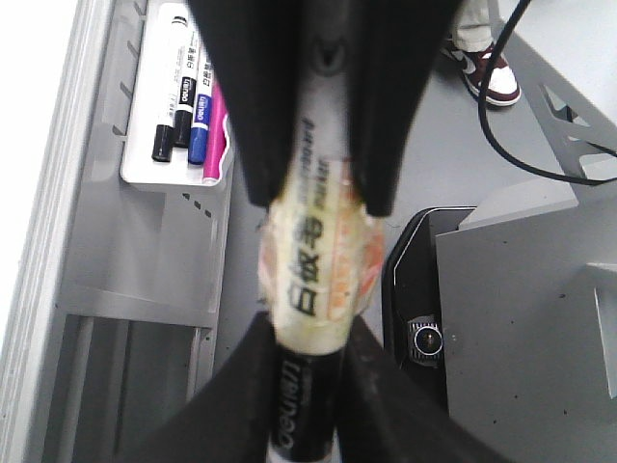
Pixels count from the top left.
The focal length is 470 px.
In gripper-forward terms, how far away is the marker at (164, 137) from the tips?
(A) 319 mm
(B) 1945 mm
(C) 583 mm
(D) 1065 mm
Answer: A
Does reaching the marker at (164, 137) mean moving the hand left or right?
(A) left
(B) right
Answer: A
